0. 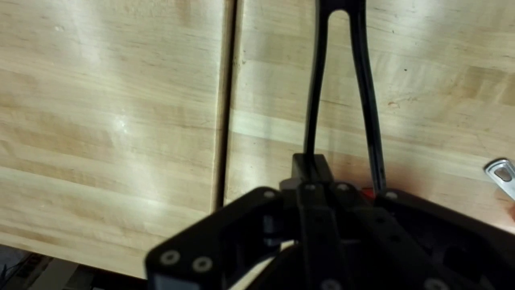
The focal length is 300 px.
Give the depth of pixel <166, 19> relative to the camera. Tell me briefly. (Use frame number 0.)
Looks like 245 mm.
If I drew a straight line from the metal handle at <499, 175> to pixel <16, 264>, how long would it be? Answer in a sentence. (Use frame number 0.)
The distance is about 1858 mm.
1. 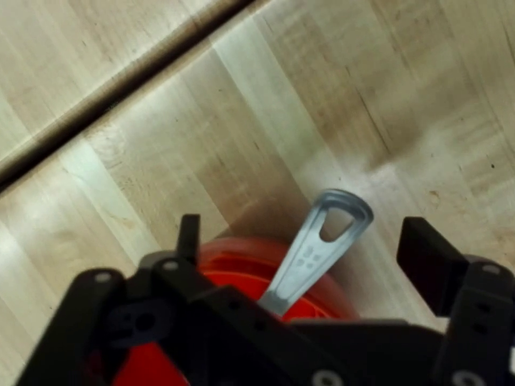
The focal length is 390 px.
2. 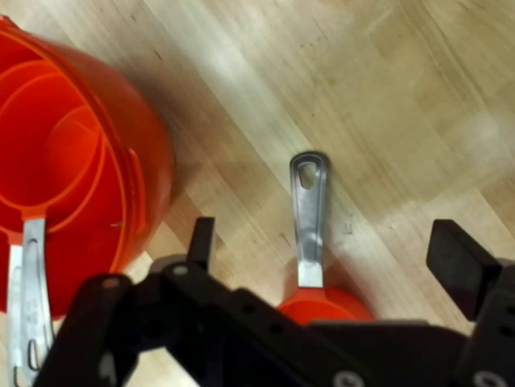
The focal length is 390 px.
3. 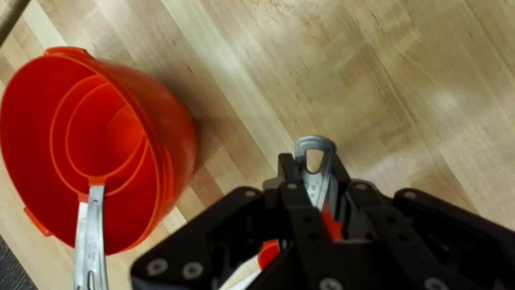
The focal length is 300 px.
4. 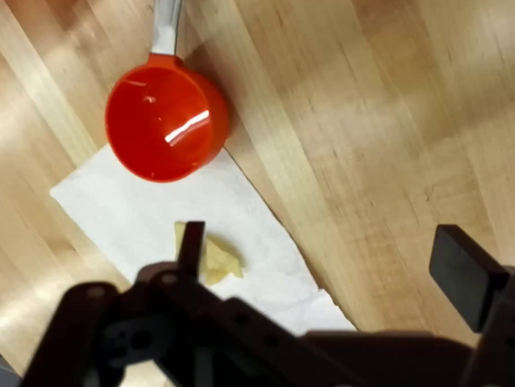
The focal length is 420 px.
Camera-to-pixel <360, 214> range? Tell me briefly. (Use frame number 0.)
101 mm, roughly.
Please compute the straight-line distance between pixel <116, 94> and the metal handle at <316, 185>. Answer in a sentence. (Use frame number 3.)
That's roughly 175 mm.
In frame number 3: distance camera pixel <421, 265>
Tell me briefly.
Maybe 76 mm.
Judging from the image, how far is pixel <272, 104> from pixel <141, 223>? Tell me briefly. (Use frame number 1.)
approx 123 mm
